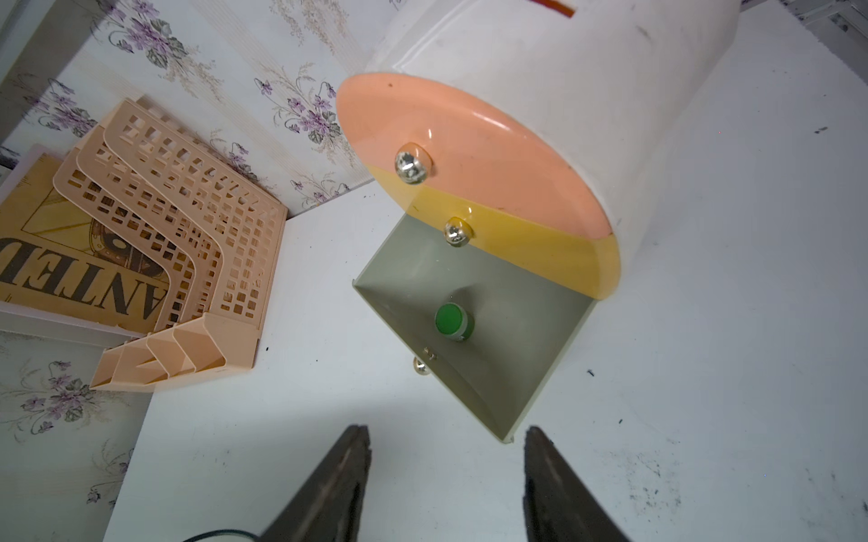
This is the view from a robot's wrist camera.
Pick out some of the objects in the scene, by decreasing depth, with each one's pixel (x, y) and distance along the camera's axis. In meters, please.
1. peach plastic desk organizer: [215, 235], 0.504 m
2. green cylindrical container: [452, 320], 0.311 m

